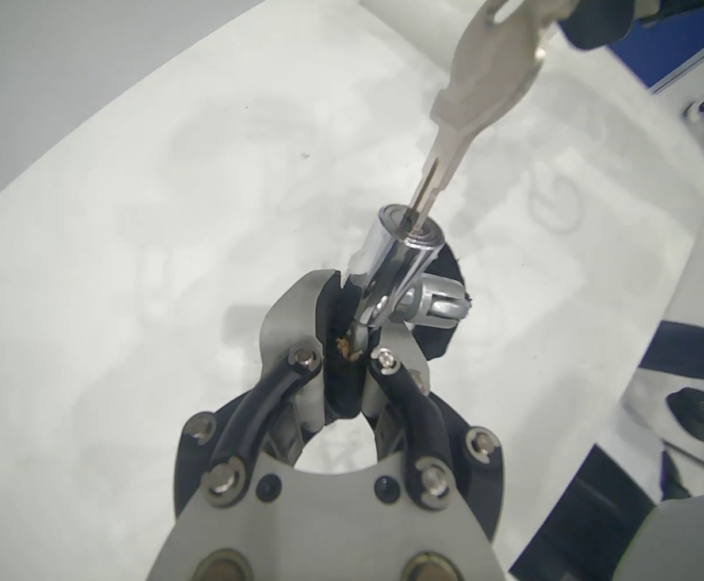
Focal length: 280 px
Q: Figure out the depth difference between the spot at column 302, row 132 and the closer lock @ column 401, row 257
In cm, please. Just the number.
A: 20.2
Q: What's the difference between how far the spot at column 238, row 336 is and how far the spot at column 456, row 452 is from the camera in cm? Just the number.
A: 16.8
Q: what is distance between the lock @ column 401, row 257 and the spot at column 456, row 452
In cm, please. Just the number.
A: 5.4
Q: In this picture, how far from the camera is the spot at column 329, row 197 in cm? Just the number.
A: 27.7
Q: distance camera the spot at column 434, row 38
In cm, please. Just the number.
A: 30.9
